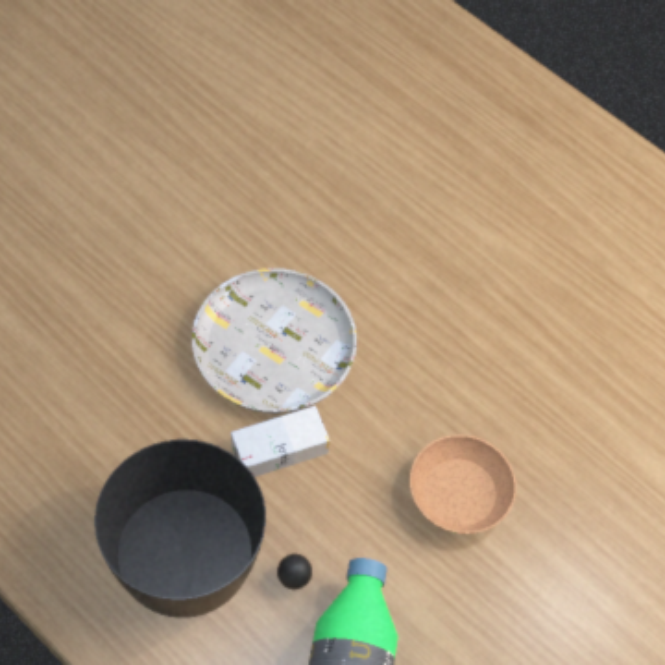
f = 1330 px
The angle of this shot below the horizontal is 60 degrees.
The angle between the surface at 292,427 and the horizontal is 0 degrees.
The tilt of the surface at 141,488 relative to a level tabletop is 80 degrees.
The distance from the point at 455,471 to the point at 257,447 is 165 mm.
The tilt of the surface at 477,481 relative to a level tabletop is 1 degree.
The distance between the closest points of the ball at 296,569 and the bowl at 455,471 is 97 mm.
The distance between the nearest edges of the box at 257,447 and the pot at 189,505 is 19 mm.
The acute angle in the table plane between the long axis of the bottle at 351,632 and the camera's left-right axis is 80 degrees.
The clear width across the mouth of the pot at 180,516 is 126 mm.
